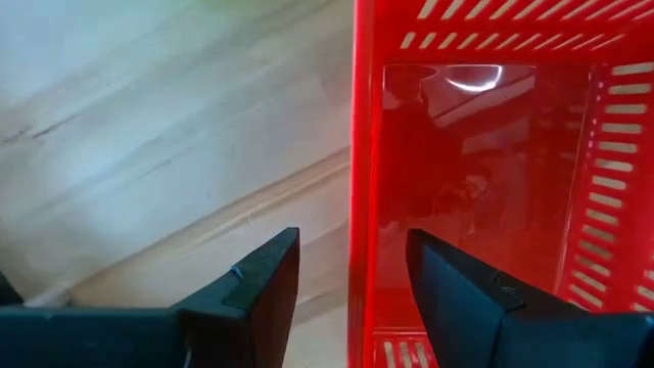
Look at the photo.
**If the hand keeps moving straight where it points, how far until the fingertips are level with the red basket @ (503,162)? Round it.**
4 cm

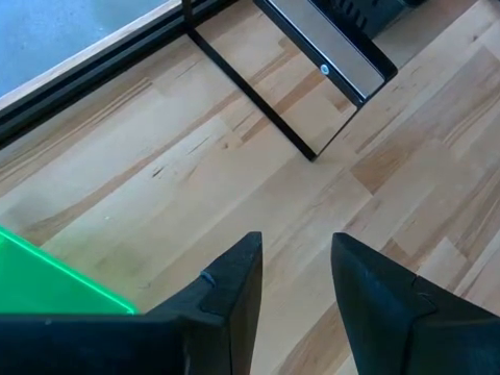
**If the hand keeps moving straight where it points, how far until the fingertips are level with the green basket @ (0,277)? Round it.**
14 cm

